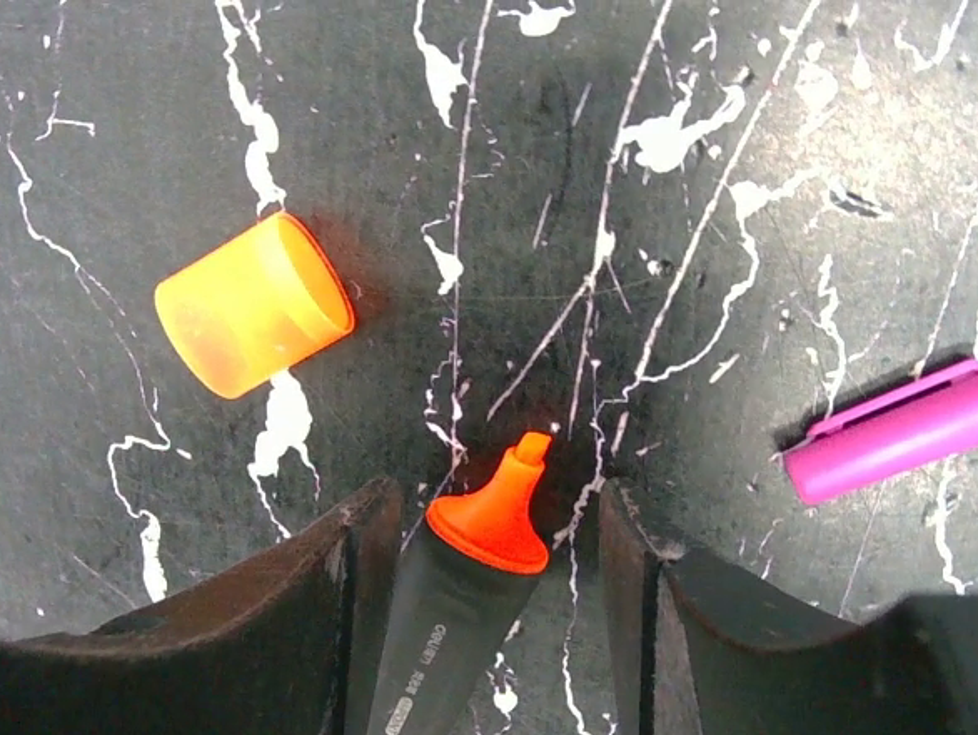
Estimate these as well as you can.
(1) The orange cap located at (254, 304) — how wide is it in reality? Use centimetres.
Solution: Best guess: 3.4 cm.
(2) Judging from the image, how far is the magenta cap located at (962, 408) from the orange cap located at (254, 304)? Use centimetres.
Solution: 12.9 cm or so.
